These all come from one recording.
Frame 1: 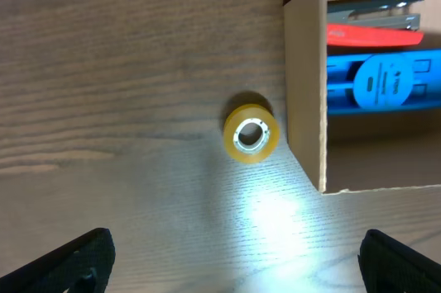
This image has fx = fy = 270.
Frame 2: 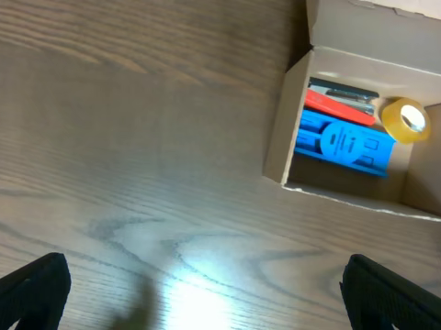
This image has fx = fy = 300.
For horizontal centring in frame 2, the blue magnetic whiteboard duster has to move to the left.
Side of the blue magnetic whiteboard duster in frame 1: right.
